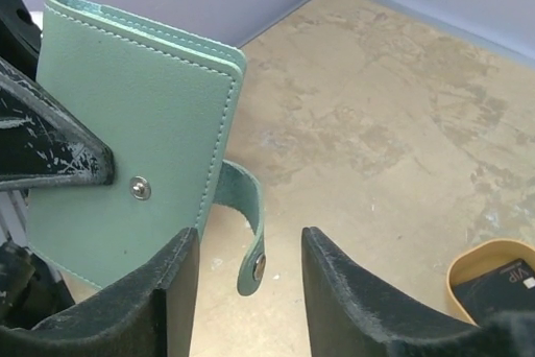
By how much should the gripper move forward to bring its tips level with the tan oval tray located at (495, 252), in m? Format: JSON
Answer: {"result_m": 0.163}
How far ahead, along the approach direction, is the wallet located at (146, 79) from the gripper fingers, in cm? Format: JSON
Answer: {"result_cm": 3.7}
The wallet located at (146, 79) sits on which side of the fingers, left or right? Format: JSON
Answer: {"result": "left"}
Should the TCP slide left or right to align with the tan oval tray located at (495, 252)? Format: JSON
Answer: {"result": "right"}
